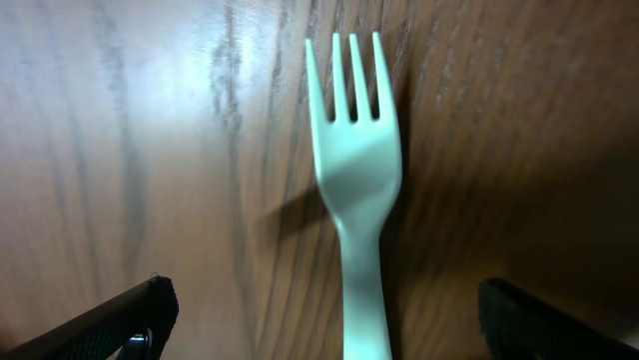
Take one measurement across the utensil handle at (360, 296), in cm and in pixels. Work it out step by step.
Physical size ≈ 1.4 cm
Edges: (343, 297), (382, 296)
Size in the image = √((382 − 343)² + (297 − 296)²) = 39 px
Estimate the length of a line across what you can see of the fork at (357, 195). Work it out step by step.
Physical size ≈ 2.3 cm
Edges: (324, 199), (397, 192)
Size in the image = √((397 − 324)² + (199 − 192)²) = 73 px
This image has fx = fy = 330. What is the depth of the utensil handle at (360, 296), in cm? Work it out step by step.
Depth = focal length × physical size ÷ size in the image = 330 × 1.4 ÷ 39 = 11.8 cm
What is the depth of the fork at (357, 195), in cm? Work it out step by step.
Depth = focal length × physical size ÷ size in the image = 330 × 2.3 ÷ 73 = 10.4 cm
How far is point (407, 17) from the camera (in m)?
0.080
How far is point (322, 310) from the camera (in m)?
0.132
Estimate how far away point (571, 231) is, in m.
0.094
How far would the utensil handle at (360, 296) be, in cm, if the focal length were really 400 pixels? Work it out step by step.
Depth = focal length × physical size ÷ size in the image = 400 × 1.4 ÷ 39 = 14.4 cm
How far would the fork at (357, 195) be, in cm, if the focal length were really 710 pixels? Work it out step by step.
Depth = focal length × physical size ÷ size in the image = 710 × 2.3 ÷ 73 = 22.4 cm
